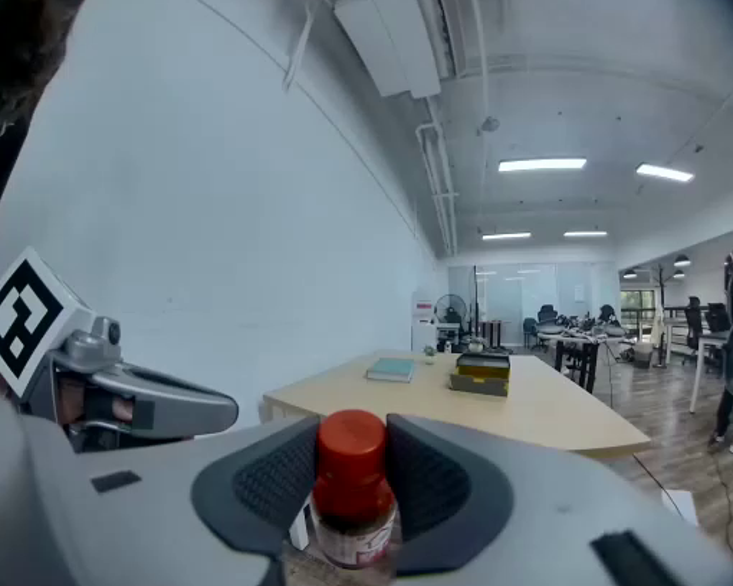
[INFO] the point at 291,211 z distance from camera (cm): 83.5
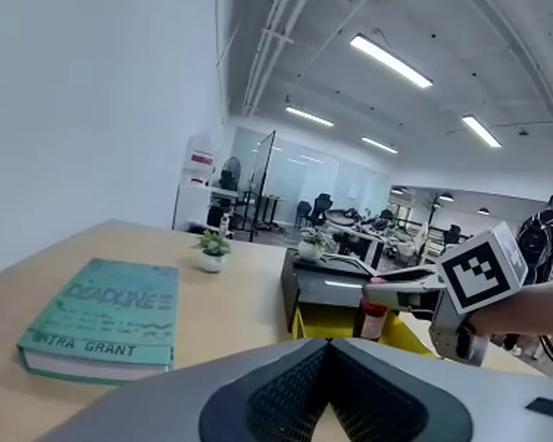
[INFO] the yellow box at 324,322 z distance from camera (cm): 36.8
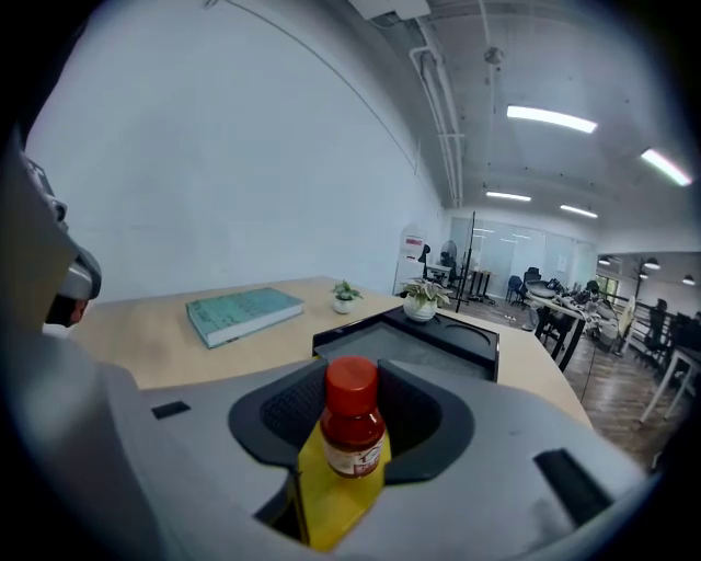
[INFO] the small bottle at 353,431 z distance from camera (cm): 8.0
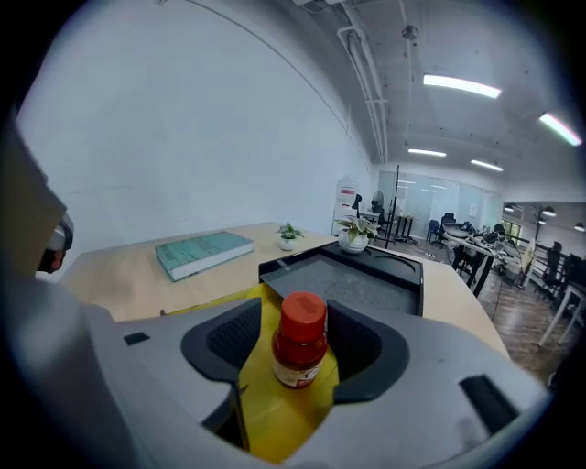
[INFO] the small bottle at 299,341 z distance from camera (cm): 7.8
